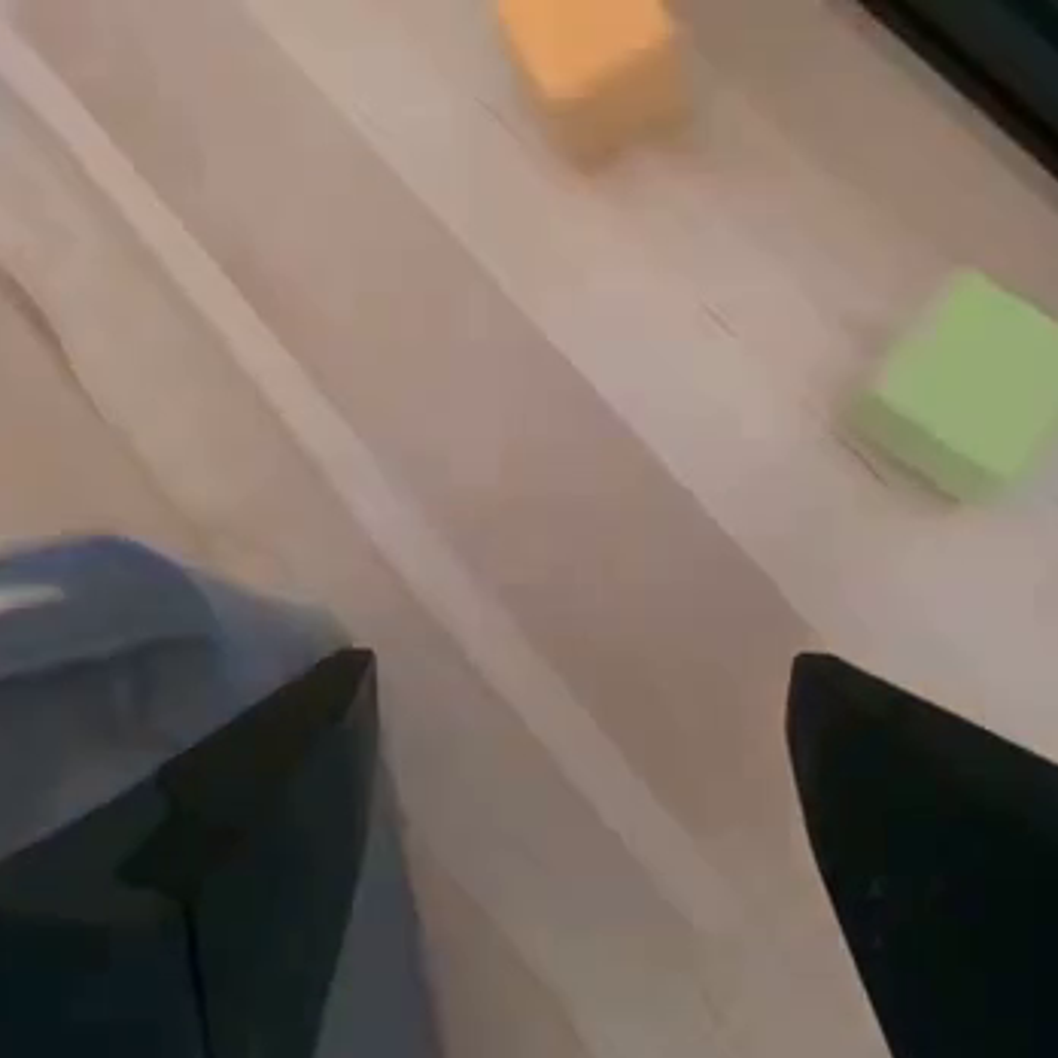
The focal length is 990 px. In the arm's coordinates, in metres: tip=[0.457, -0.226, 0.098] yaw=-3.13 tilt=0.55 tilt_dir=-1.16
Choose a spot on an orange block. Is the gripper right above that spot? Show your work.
Orange block: at (597, 56)
Going straight down, the gripper lands at: (657, 706)
Gap right in the image ≈ -0.008 m
Gap up in the image ≈ 0.131 m
Image right, in the arm's axes = (cos(yaw), sin(yaw)) = (cos(-3.13), sin(-3.13)) = (-1.000, -0.012)
Image up, in the arm's axes = (-sin(yaw), cos(yaw)) = (0.012, -1.000)
Move = gap right · image right + gap up · image up = -0.008 · (-1.000, -0.012) + 0.131 · (0.012, -1.000) = (0.010, -0.131) m
Target = tip + move = (0.457, -0.226) + (0.010, -0.131) = (0.467, -0.357) m
Length of the move = √(0.010² + (-0.131)²) = 0.131 m
Lined up (within 0.02 m)? 0.131 ≥ 0.02, so no
